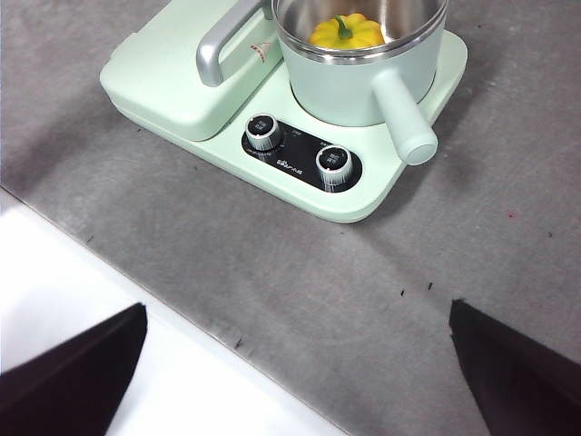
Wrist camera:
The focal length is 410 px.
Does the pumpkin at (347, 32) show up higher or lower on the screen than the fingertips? Higher
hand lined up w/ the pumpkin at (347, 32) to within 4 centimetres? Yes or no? No
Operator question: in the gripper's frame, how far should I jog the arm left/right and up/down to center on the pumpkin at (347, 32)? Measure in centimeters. 4.7 centimetres right / 9.5 centimetres up
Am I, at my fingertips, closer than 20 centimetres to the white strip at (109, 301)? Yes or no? No
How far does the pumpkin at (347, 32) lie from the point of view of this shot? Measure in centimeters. 39.6 centimetres
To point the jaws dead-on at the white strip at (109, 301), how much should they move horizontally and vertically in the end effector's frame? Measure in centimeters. 19.6 centimetres left / 16.4 centimetres down
